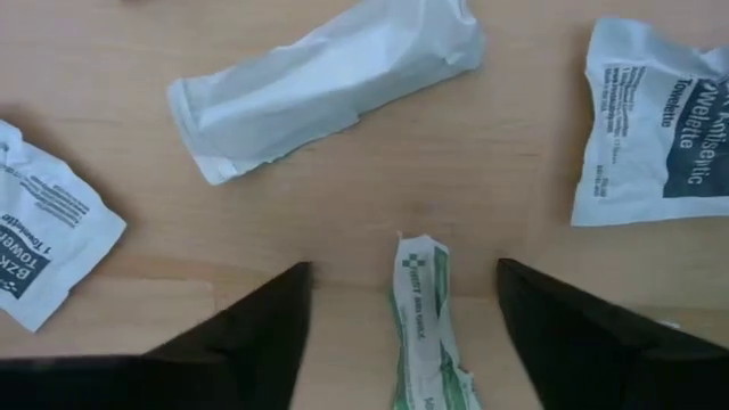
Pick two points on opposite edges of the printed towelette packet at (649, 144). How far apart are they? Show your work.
Real span ≈ 4.9 cm
Edges: (649, 26), (649, 221)
Apparent span = 221 − 26 = 195 px
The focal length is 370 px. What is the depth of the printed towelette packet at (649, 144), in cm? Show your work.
Distance = focal length × real span / apparent span = 370 × 4.9 / 195 = 9.3 cm
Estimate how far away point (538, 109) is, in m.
0.094
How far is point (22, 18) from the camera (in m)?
0.092
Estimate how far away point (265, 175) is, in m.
0.102
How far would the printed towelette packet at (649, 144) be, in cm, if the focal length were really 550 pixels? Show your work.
Distance = focal length × real span / apparent span = 550 × 4.9 / 195 = 13.8 cm
